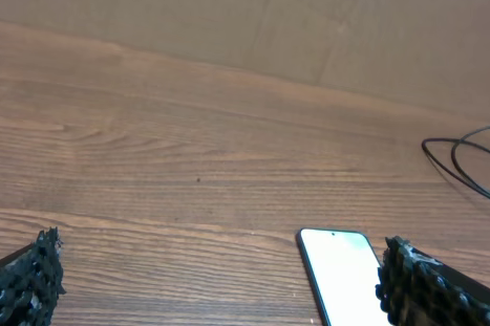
> is the phone left of the jaws
nope
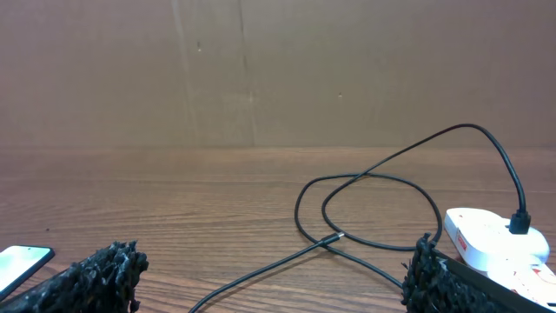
> is the connector at (519, 222) left of the jaws
nope
